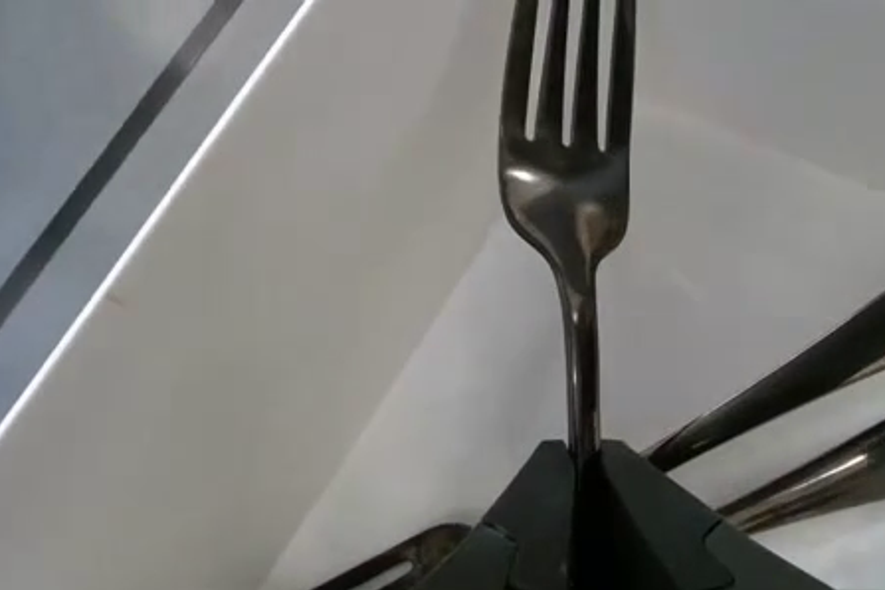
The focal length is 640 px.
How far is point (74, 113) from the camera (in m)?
1.437
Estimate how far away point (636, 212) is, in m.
0.160
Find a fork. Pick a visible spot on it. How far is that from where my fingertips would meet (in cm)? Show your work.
Where the fingertips would meet: pixel (582, 474), depth ≈ 11.0 cm
Fork: pixel (565, 177), depth ≈ 11.3 cm
Ahead = object depth - fingertip depth = 11.3 - 11.0 = 0.3 cm
Right of the fingertips ≈ -0.3 cm
Down from the fingertips ≈ -5.2 cm
Distance = sqrt(ahead^2 + right^2 + down^2) = sqrt(0.3^2 + (-0.3)^2 + (-5.2)^2) = 5.2 cm
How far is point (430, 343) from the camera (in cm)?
17.0
